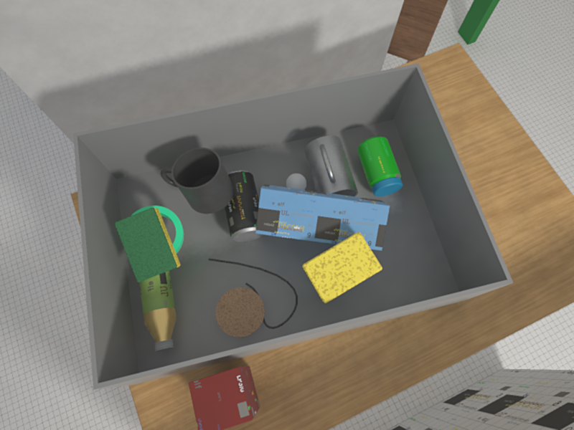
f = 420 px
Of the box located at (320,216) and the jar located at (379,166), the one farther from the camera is the jar.
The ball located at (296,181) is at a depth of 0.79m.
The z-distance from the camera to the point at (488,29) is 1.92m.
